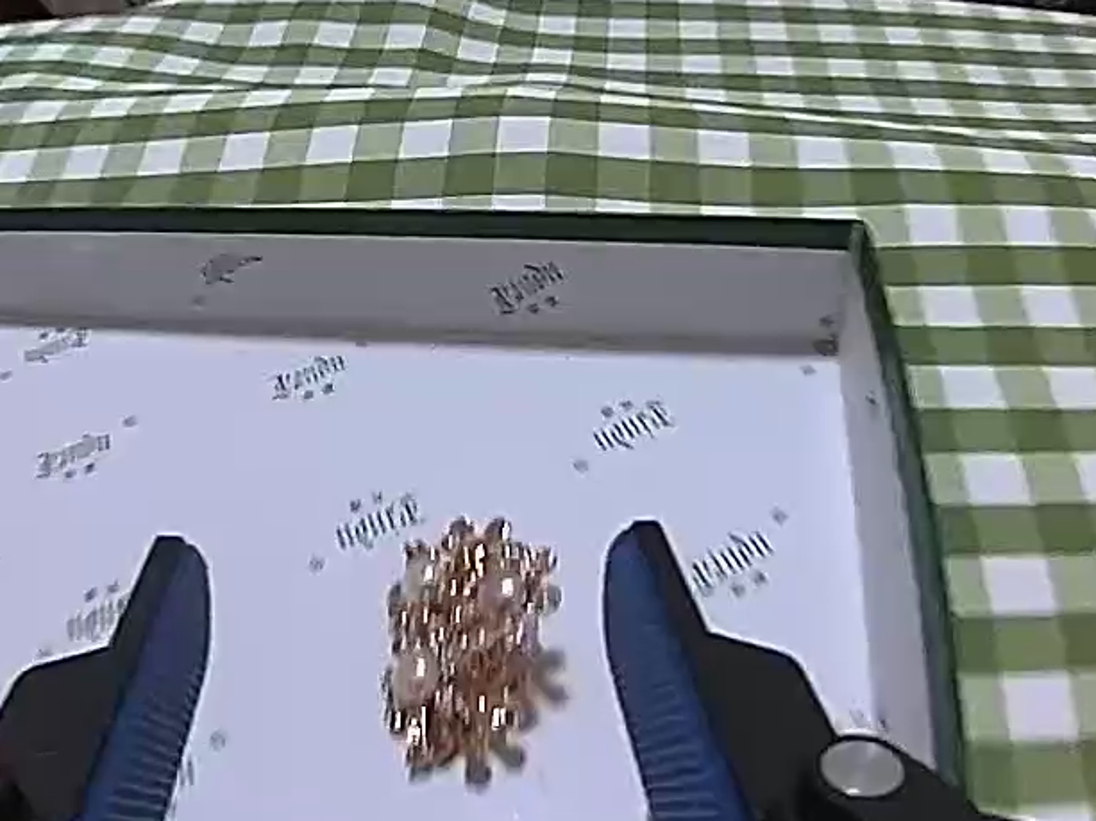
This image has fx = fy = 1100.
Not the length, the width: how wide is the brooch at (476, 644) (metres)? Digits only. 0.032
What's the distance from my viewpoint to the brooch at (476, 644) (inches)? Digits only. 7.8
